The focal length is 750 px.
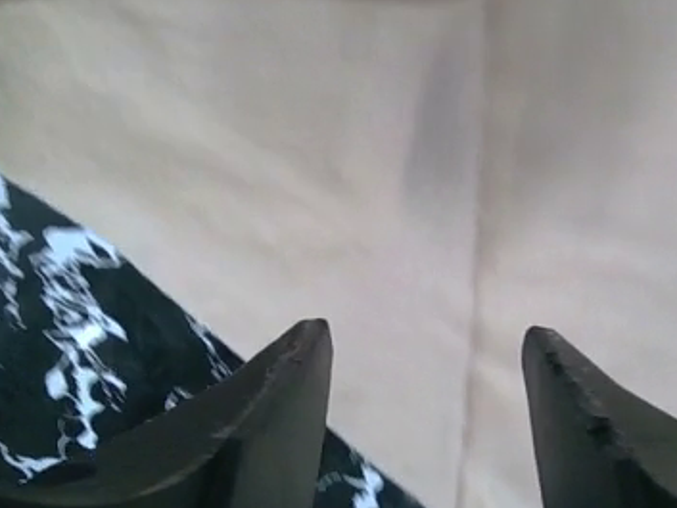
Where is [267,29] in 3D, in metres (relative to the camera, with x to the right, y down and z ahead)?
(-0.016, -0.051, 0.172)

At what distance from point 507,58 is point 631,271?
66 mm

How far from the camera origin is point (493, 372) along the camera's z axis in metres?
0.218

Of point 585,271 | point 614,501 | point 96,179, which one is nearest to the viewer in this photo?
point 614,501

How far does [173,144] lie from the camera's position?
0.647ft

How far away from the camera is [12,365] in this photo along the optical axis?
0.887 ft

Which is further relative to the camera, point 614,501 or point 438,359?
point 438,359

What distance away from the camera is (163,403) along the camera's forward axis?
0.868ft

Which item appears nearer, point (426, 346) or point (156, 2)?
point (156, 2)

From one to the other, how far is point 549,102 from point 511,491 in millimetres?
141

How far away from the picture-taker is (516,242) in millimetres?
189

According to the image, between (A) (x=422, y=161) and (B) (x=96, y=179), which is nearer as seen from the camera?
(A) (x=422, y=161)

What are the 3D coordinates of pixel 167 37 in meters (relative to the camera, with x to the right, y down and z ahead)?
(-0.039, -0.050, 0.179)

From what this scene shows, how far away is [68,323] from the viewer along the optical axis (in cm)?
25.0

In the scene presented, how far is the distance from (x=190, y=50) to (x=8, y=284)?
10.9 centimetres

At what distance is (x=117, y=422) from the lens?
277 millimetres

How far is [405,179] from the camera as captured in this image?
187 millimetres

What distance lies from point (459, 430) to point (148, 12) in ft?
0.490

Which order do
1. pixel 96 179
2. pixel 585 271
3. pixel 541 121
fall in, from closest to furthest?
pixel 541 121 → pixel 585 271 → pixel 96 179

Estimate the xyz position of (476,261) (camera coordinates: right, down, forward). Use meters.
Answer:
(0.037, 0.002, 0.196)

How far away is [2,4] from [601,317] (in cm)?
16.8

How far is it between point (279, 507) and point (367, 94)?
0.103m

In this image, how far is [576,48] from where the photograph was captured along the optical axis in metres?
0.157
